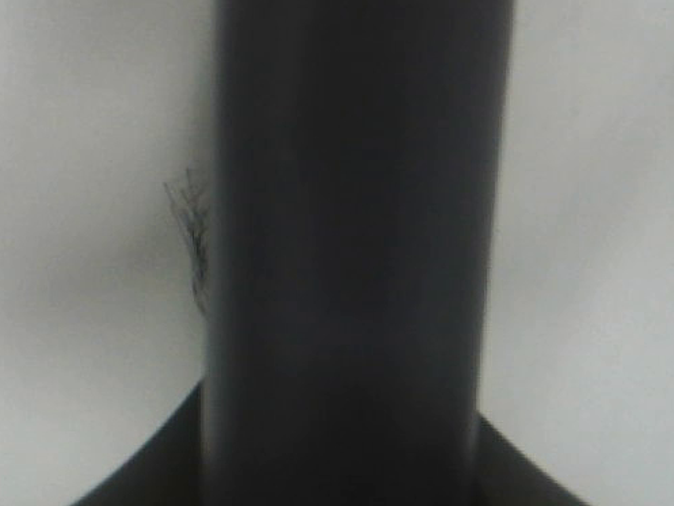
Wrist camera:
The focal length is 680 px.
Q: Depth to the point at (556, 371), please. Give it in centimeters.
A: 21.0 centimeters.
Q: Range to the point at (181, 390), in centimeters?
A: 17.0 centimeters.
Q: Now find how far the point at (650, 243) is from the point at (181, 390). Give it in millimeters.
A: 142 millimeters.
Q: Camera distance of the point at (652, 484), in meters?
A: 0.241 meters.
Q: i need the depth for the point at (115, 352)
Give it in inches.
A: 6.3 inches.
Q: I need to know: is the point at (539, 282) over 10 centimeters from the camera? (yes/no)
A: Yes.
